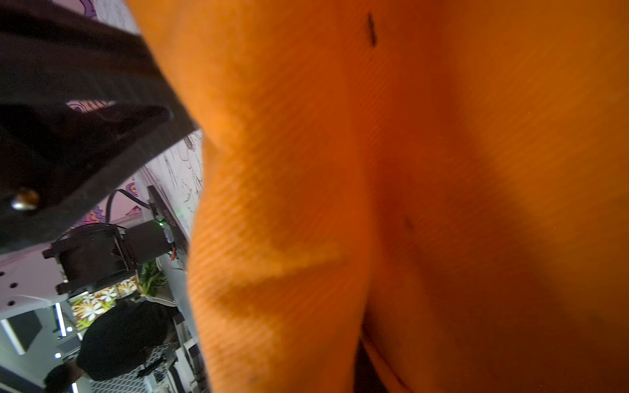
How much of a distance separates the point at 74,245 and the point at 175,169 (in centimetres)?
19.6

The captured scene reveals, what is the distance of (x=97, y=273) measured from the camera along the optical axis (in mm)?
327

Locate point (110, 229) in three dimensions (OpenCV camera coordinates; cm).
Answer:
(-32.8, 5.6, 36.3)

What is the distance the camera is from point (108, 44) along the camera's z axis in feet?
0.204

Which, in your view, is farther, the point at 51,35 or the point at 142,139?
the point at 142,139

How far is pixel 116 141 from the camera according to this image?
76 mm

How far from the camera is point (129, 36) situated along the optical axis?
6.6cm

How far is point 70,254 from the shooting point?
311 millimetres

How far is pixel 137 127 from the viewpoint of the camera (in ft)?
0.254

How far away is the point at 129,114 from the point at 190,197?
0.743 feet

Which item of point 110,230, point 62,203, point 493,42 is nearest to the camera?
point 493,42

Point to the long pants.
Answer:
[442,170]

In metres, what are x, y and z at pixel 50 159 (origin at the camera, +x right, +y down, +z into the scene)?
(-0.088, -0.011, 0.075)

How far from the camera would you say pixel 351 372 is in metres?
0.060

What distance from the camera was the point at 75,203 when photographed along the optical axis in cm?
7.7

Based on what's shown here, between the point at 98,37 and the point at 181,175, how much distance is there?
243 millimetres

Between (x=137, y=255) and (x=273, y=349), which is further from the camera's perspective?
(x=137, y=255)

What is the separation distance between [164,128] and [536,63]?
10.6 cm
